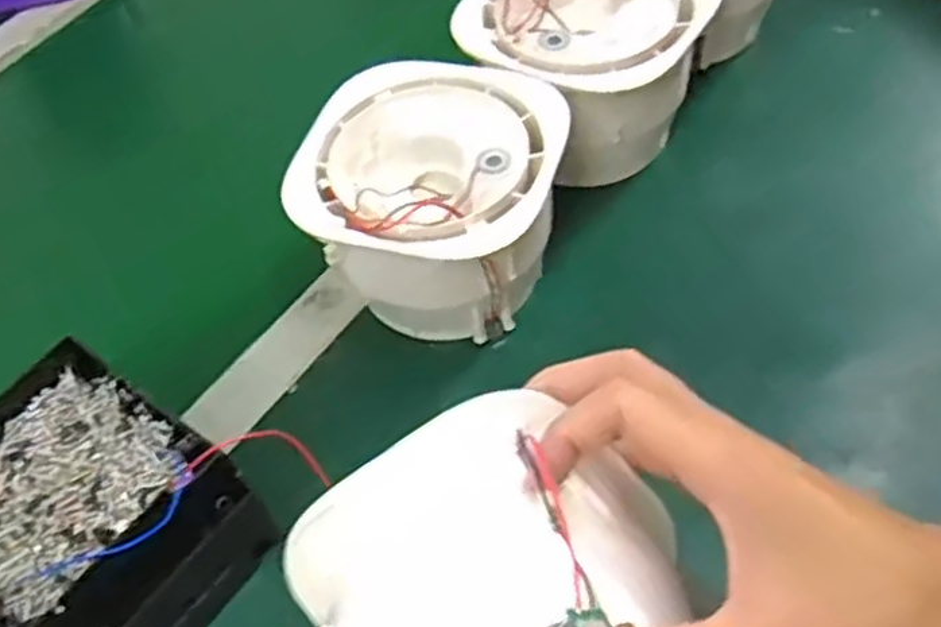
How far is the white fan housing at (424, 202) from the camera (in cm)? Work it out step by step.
Endpoints: (280, 200), (552, 200)
True size ~ 15.7 cm
Apparent size = 552 - 280 = 272 px
Focal length ~ 860 px
Depth = focal length * true size / apparent size = 860 * 15.7 / 272 = 49.6 cm
